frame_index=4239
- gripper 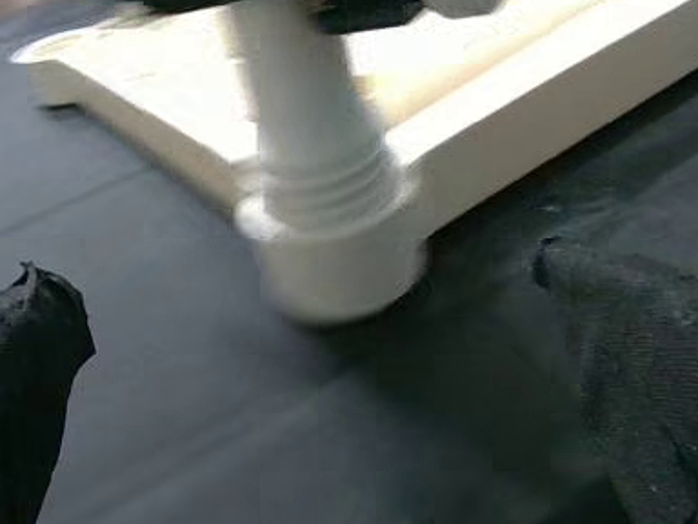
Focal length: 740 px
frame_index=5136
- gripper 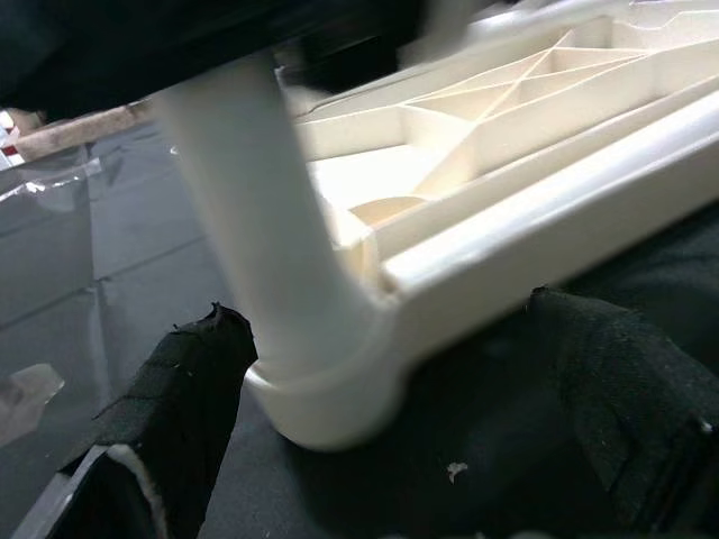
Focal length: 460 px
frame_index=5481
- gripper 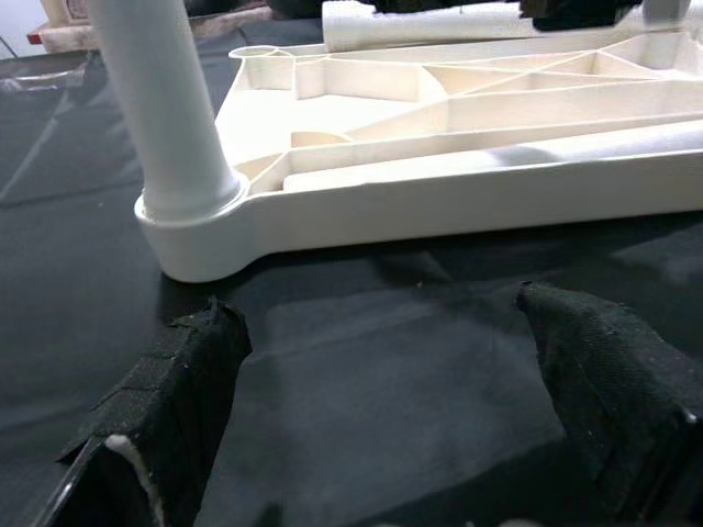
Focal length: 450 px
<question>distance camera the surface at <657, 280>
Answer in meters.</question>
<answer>About 0.194m.</answer>
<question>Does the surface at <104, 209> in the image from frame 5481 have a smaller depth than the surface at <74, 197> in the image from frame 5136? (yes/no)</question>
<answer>Yes.</answer>
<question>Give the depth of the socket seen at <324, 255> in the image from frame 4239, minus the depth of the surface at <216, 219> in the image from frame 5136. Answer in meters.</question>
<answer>0.106m.</answer>
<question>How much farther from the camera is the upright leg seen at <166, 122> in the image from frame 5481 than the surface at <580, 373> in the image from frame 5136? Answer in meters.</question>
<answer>0.088m.</answer>
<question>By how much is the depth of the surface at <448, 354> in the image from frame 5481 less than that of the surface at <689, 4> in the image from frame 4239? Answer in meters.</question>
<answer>0.132m.</answer>
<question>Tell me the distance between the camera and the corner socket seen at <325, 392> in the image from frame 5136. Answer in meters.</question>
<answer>About 0.141m.</answer>
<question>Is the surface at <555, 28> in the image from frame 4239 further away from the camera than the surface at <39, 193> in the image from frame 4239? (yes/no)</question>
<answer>No.</answer>
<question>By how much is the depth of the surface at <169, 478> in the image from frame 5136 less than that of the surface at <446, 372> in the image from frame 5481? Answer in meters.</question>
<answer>0.094m.</answer>
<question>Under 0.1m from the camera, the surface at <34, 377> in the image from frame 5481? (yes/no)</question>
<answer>No.</answer>
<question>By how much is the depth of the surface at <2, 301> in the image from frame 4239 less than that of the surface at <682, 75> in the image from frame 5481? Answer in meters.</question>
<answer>0.297m.</answer>
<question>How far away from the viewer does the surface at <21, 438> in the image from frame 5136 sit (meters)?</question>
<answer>About 0.197m.</answer>
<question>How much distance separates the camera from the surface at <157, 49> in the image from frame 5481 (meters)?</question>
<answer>About 0.158m.</answer>
